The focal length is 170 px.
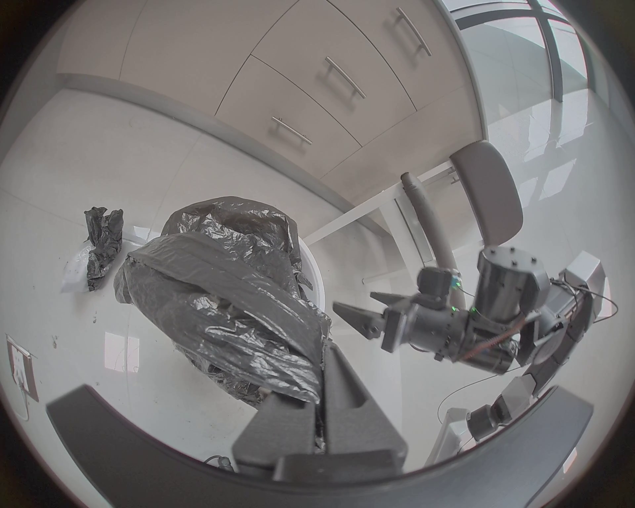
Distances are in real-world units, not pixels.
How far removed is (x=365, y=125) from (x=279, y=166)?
0.385 meters

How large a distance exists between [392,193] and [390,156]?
37.0cm

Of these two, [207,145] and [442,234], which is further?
[207,145]

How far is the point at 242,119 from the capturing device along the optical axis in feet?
1.368

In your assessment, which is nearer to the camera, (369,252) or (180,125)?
(180,125)

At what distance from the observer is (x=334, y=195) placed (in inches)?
32.80

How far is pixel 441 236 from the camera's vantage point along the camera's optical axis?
294 millimetres

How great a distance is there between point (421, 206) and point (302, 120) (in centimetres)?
43.4

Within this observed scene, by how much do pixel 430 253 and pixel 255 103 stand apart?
1.982ft

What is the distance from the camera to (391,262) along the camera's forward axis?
3.863ft

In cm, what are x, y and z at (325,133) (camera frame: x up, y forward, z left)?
(39.9, 49.1, -2.5)

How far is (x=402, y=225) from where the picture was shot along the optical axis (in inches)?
13.50

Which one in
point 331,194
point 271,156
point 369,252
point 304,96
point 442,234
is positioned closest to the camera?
point 442,234

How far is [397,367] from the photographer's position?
90.3 centimetres

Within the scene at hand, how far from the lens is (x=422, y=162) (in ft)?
1.923

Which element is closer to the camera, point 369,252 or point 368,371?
point 368,371

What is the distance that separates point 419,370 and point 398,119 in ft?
4.154

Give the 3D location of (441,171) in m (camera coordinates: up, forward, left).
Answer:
(0.310, 0.513, -0.462)

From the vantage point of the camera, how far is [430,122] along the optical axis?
1.370 feet

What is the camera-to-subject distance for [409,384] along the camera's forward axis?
2.721ft

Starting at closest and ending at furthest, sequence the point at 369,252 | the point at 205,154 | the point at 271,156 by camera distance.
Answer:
1. the point at 205,154
2. the point at 271,156
3. the point at 369,252

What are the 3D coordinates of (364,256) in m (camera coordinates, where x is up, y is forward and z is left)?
(-0.011, 1.002, -0.278)

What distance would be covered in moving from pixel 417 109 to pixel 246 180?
0.624 meters
